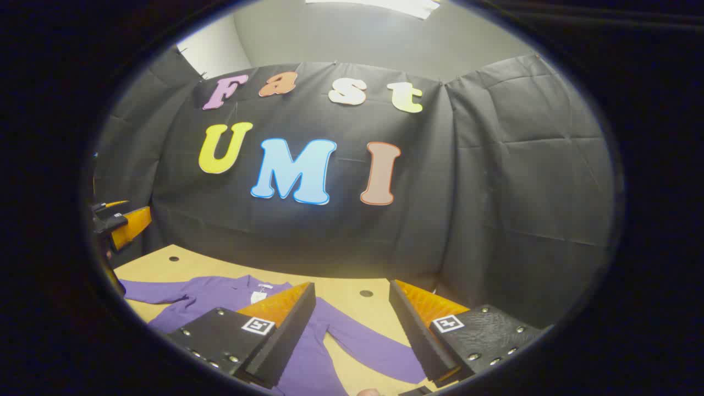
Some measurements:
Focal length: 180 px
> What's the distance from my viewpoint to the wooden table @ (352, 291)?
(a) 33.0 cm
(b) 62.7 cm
(b)
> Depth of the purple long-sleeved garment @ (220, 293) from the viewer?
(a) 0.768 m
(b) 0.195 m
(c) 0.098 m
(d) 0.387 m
(d)
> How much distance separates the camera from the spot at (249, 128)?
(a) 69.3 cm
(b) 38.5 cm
(a)
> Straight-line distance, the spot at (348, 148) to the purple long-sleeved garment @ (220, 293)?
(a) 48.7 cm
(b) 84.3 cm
(b)
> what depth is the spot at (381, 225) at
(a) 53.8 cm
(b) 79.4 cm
(b)
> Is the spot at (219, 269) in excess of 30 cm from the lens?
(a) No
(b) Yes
(b)
